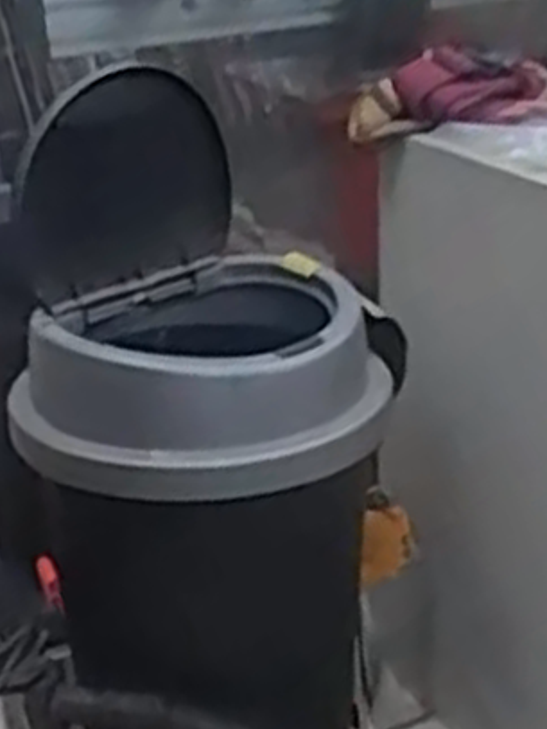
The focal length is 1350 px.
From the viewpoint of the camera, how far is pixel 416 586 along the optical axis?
1572mm

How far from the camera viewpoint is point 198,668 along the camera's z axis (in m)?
1.266

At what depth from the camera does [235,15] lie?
1.726 meters

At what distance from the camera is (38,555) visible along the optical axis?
1315 mm

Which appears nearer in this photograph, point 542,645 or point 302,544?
point 302,544

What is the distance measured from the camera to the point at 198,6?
171.8 cm

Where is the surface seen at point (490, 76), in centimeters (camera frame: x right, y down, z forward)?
(22.6, -29.7, 148.4)

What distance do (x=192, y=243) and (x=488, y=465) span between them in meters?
0.390

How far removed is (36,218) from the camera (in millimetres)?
1321

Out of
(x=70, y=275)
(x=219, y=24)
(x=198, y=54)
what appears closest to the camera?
(x=70, y=275)

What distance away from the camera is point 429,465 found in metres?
1.544

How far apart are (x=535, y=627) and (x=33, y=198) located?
2.239ft

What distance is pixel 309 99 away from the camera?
6.411ft

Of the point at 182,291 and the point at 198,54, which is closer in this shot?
the point at 182,291

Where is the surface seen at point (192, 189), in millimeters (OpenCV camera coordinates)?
(-85, -179, 1438)

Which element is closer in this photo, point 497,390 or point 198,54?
point 497,390

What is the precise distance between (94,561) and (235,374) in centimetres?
24.4

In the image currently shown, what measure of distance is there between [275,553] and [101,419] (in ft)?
0.677

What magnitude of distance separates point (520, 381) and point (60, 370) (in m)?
0.457

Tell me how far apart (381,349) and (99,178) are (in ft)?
1.073

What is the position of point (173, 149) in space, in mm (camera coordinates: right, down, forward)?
(-104, -217, 1420)

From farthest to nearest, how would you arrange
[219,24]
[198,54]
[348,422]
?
[198,54], [219,24], [348,422]

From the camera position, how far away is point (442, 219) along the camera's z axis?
1454 mm
